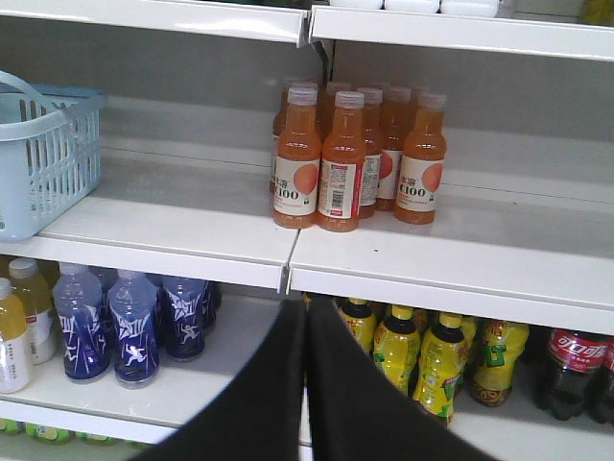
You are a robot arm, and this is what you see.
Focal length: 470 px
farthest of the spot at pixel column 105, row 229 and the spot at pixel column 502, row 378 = spot at pixel column 502, row 378
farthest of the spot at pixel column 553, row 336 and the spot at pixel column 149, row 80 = spot at pixel column 149, row 80
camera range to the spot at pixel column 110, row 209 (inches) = 28.0
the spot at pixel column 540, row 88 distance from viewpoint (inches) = 31.4
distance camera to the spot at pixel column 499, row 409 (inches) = 31.4
